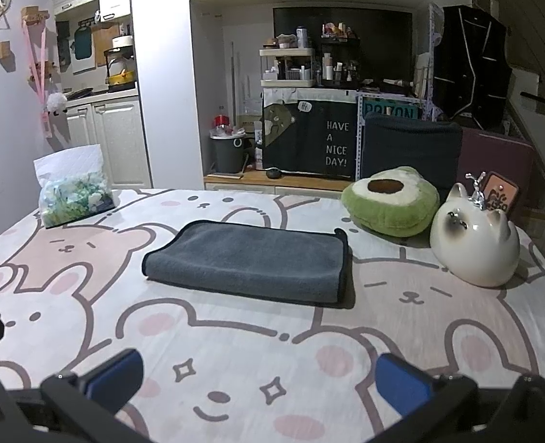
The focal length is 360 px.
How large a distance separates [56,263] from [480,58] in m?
2.148

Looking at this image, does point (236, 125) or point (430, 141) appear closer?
point (430, 141)

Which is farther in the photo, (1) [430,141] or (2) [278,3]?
(2) [278,3]

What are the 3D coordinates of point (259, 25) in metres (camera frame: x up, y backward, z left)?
(1.431, -2.329, 0.079)

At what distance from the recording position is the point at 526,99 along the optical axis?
167.6 centimetres

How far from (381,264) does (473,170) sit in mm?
1559

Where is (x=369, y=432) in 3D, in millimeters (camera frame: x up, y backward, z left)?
(-196, -288, -94)

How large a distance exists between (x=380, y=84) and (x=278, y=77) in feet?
2.248

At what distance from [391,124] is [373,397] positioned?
1.097m

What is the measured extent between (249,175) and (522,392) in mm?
2418

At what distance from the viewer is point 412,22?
204.2 cm

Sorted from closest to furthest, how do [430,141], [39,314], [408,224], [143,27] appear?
[39,314] < [408,224] < [430,141] < [143,27]

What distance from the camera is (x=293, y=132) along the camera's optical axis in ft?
7.499

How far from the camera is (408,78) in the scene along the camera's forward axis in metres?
2.226

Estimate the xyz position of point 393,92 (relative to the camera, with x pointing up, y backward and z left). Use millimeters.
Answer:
(871, -2176, -788)

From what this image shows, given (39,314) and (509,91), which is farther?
(509,91)

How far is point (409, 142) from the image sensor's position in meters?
1.238

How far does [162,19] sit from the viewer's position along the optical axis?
2.008 metres

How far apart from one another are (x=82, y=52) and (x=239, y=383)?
3.394m

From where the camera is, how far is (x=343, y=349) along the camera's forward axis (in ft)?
1.278

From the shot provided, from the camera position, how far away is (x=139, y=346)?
0.395 meters

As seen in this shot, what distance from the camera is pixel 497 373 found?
0.334m

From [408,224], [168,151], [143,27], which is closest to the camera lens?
[408,224]
